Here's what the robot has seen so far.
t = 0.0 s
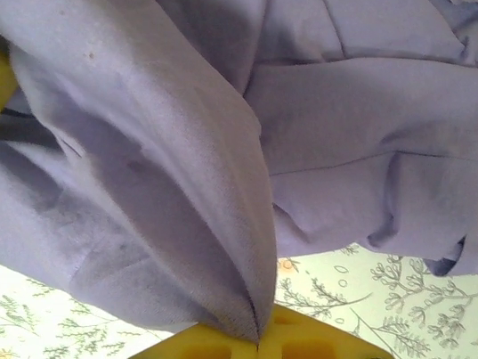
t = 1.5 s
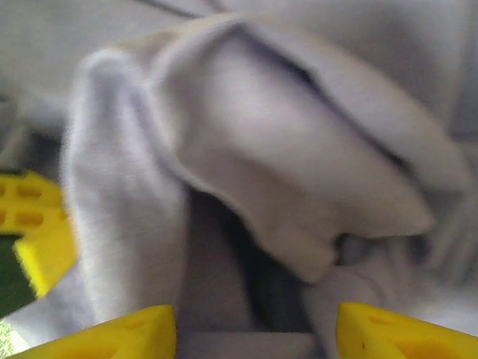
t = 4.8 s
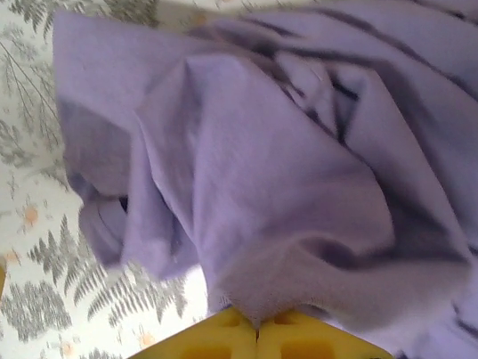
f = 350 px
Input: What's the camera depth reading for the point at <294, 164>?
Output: roughly 19.4 centimeters
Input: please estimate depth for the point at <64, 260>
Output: roughly 30.6 centimeters
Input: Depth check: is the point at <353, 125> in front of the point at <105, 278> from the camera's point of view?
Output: yes
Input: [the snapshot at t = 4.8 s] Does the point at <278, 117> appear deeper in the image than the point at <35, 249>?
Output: no
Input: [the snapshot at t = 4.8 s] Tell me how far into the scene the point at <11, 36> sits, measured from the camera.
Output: roughly 33.3 centimeters
